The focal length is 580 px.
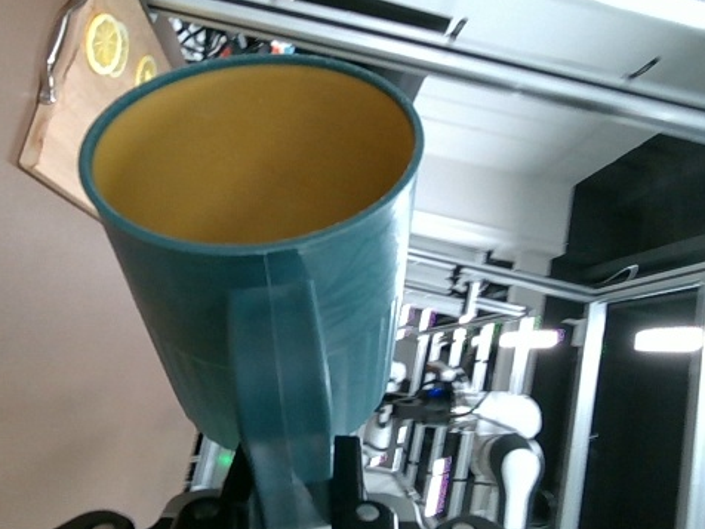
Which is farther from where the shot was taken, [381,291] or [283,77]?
[283,77]

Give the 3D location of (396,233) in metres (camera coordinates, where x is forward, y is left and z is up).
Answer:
(0.126, -0.009, 0.007)

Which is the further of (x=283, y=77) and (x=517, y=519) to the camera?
(x=517, y=519)

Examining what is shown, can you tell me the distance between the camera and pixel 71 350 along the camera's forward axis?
702 mm

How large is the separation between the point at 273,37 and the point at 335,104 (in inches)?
23.45

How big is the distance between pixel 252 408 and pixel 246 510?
3.6cm

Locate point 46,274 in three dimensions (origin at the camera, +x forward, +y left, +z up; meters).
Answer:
(0.597, 0.324, -0.011)

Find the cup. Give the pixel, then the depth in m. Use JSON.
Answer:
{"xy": [256, 271], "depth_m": 0.108}

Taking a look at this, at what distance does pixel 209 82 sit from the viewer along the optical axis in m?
0.156

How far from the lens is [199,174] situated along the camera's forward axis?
16.8cm

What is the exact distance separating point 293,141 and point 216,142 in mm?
23

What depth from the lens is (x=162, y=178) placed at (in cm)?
16.0

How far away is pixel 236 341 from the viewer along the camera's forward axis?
0.341ft

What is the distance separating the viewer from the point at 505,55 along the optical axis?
679 mm

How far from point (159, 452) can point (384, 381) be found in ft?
4.092

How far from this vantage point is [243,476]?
0.444ft

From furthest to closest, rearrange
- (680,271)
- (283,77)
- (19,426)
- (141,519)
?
(680,271), (141,519), (19,426), (283,77)

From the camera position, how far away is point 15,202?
0.511 m
